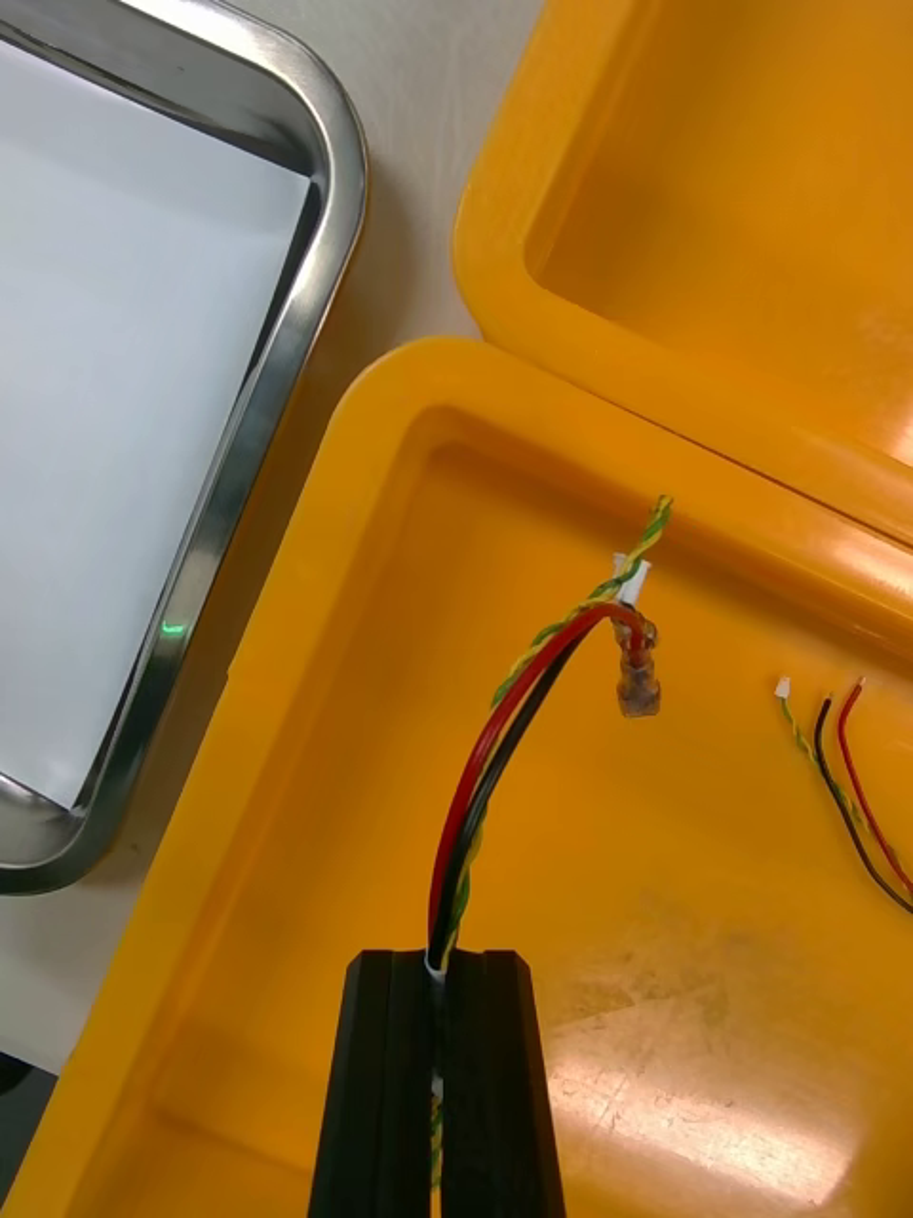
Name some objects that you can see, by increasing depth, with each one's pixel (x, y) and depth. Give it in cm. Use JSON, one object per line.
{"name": "stainless steel tray", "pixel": [206, 65], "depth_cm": 19.5}
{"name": "yellow plastic tray", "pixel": [695, 216], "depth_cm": 21.7}
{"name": "white paper sheet", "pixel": [141, 252], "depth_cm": 22.1}
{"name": "yellow plastic tray", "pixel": [725, 992], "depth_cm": 26.0}

